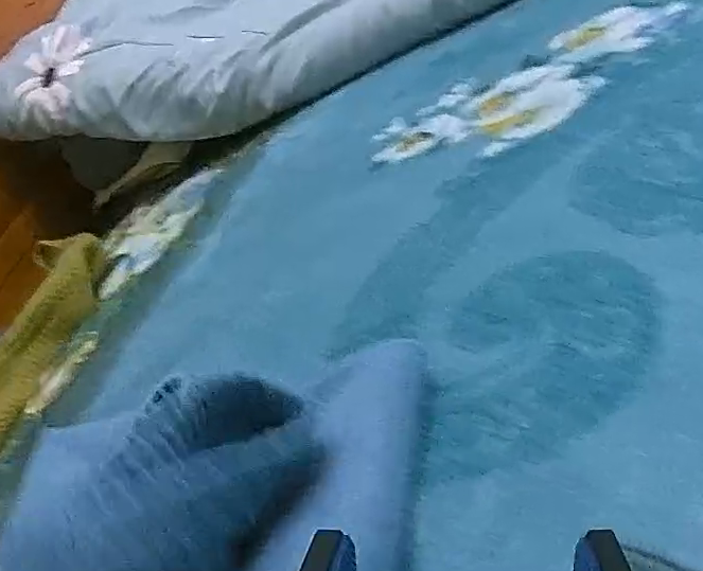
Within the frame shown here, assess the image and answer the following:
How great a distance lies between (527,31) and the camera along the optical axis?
0.453 meters

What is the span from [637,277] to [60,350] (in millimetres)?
640

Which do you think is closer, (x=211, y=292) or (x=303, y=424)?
(x=303, y=424)

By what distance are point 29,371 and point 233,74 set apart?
15.59 inches

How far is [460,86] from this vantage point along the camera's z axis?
1.477 ft

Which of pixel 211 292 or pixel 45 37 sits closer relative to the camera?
pixel 211 292

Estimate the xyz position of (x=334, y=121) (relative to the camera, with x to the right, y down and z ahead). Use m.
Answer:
(-0.018, -0.148, 0.576)

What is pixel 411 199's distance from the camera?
359 mm

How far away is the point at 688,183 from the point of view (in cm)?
21.5

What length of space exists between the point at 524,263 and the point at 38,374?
1.941 feet

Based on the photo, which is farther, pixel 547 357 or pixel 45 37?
pixel 45 37

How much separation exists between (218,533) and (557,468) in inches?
4.00

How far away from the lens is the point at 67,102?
80.1cm

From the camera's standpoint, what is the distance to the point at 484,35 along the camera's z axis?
50.4 cm

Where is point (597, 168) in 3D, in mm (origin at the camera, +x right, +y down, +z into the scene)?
(102, -52, 261)

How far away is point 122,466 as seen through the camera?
0.187 meters

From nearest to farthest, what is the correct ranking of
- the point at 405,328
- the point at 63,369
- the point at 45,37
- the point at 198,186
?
the point at 405,328, the point at 63,369, the point at 198,186, the point at 45,37

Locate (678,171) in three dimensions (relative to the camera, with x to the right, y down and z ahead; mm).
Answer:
(122, -47, 224)

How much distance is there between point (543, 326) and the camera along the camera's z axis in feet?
0.686

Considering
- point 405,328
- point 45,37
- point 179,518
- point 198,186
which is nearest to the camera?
point 179,518

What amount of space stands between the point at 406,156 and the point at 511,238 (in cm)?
16.4

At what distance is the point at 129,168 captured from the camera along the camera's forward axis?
926 mm

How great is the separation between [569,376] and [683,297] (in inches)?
1.68
